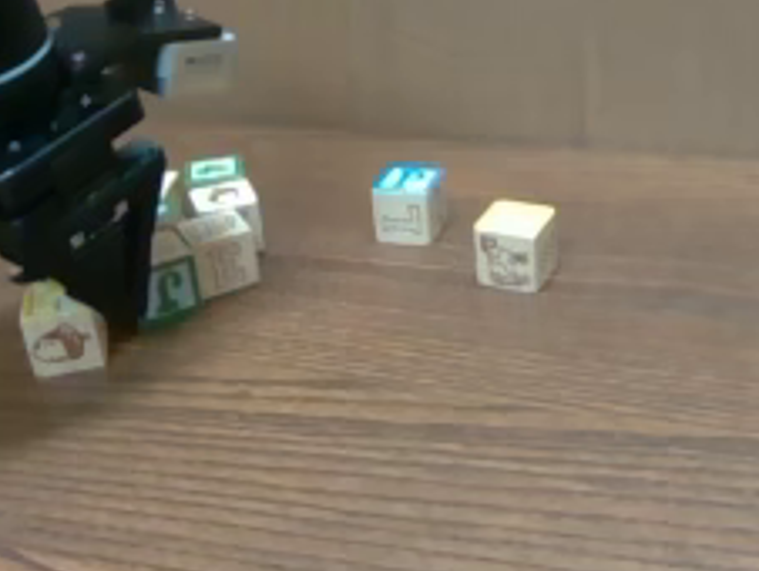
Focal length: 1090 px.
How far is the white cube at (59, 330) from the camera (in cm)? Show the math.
Real span ≈ 3.4 cm
Edge pixels: (21, 330), (105, 330)
Span in the image = 105 − 21 = 84 px
Depth = focal length × real span ÷ span in the image = 1090 × 3.4 ÷ 84 = 44.1 cm
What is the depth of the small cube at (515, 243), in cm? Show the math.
Real span ≈ 4.0 cm
Edge pixels: (515, 203), (515, 290)
Span in the image = 290 − 203 = 87 px
Depth = focal length × real span ÷ span in the image = 1090 × 4.0 ÷ 87 = 50.1 cm
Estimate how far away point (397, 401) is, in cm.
43.3
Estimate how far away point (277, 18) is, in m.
0.692
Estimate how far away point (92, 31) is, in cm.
42.7
